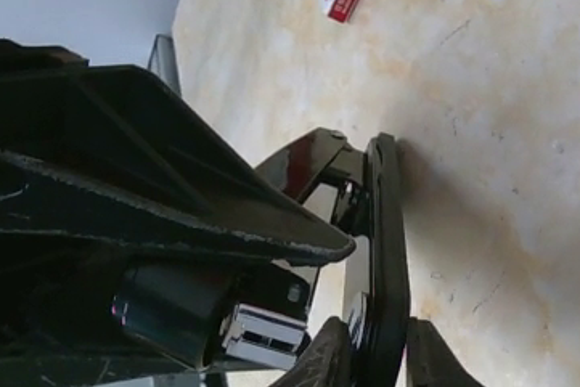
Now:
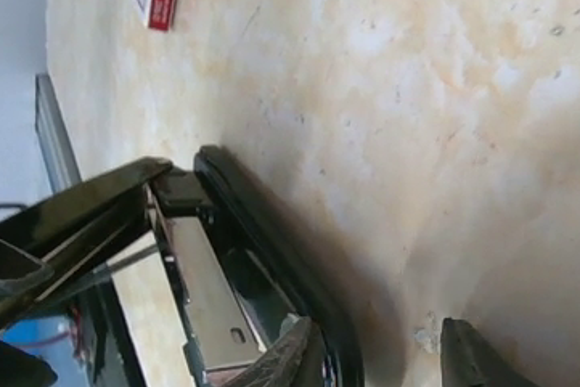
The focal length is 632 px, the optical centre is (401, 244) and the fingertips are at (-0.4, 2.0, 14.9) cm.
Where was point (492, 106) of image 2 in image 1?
out of view
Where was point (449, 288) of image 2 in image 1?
out of view
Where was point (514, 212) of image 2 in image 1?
out of view
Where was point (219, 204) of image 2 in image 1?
[366, 188]
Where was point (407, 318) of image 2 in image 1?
out of view
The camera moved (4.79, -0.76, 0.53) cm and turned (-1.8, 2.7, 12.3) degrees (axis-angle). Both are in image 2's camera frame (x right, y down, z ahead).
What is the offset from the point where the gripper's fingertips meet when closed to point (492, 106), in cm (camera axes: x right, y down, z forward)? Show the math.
Match in image 1: out of view, so can't triangulate
Estimated depth: about 13.9 cm
Right of the camera = (x - centre x) * depth / focal length = (492 - 401) * 13.9 / 632 = 2.0 cm
Down from the camera = (y - centre y) * depth / focal length = (106 - 244) * 13.9 / 632 = -3.0 cm
From the fingertips = (right, down, depth) - fingertips = (2.0, -3.0, 13.9) - (-0.4, 2.0, 14.9) = (2.4, -5.0, -1.0) cm
Would closing now pinch that exact spot? no
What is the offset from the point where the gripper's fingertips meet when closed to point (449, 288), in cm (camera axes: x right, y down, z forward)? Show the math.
Match in image 1: out of view, so can't triangulate
Estimated depth: about 15.6 cm
Right of the camera = (x - centre x) * depth / focal length = (449 - 401) * 15.6 / 632 = 1.2 cm
Down from the camera = (y - centre y) * depth / focal length = (288 - 244) * 15.6 / 632 = 1.1 cm
From the fingertips = (right, down, depth) - fingertips = (1.2, 1.1, 15.6) - (-0.4, 2.0, 14.9) = (1.6, -0.9, 0.7) cm
Would closing now pinch that exact spot? maybe
